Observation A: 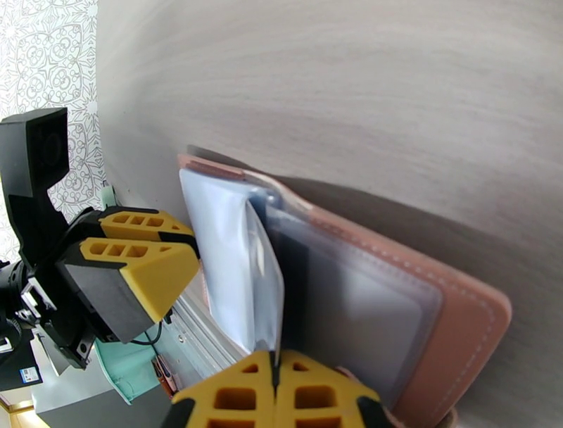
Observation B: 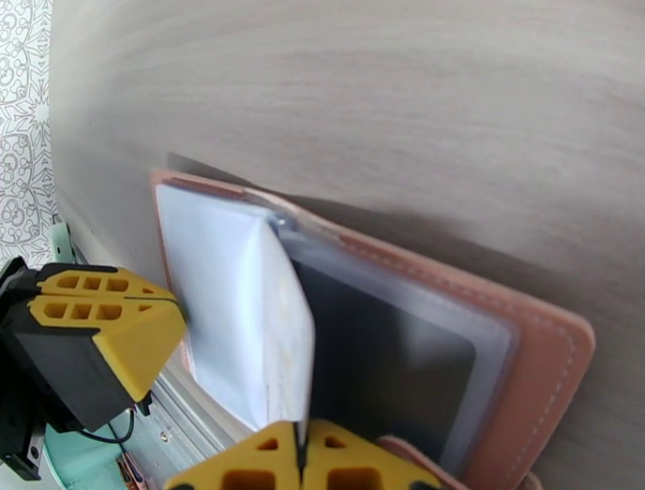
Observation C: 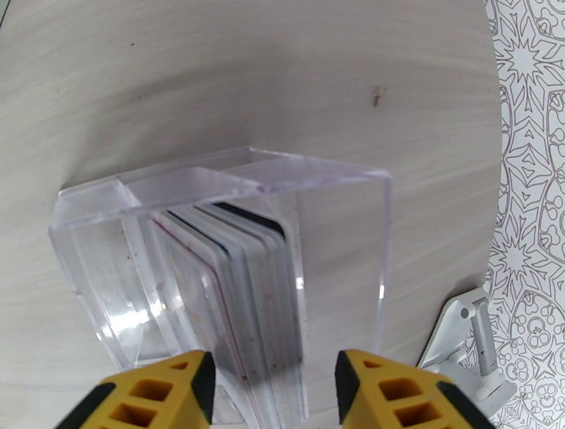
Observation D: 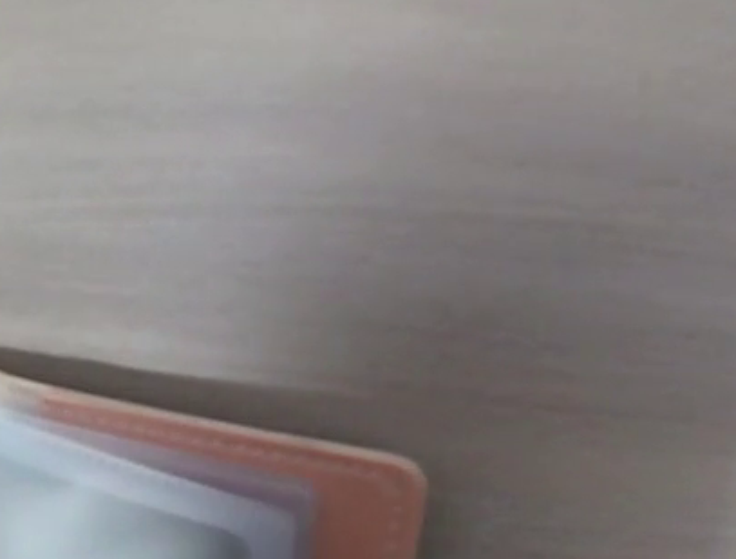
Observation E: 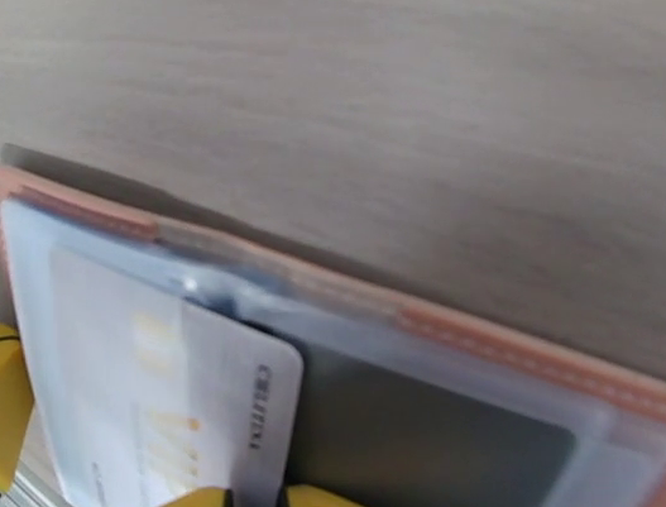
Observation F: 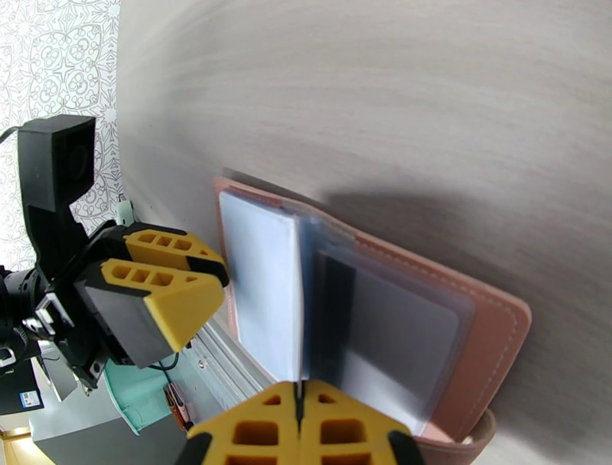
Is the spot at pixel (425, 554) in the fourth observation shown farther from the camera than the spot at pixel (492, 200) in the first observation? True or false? true
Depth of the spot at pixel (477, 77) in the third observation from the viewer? about 15.1 cm
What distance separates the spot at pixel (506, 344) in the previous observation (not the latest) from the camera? about 6.8 cm
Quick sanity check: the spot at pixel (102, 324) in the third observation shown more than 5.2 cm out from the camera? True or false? true
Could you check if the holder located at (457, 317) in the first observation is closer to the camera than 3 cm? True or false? false
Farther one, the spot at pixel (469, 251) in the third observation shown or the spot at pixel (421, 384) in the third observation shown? the spot at pixel (469, 251) in the third observation shown
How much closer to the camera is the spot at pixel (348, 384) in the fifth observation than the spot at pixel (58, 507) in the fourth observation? 2.9 cm
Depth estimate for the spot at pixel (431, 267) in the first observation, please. about 6.1 cm
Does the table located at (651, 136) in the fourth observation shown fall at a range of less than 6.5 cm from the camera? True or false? false
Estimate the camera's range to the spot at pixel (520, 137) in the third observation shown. about 20.5 cm
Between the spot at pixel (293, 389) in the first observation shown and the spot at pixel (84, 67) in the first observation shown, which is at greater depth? the spot at pixel (84, 67) in the first observation shown
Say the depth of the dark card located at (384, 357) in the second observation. about 8.4 cm
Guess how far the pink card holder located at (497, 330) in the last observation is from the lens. about 6.5 cm
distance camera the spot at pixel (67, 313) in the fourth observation about 10.8 cm
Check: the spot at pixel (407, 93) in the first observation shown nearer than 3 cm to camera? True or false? false
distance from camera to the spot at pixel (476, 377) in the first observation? about 5.8 cm
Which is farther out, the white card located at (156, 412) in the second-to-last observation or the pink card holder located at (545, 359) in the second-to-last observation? the white card
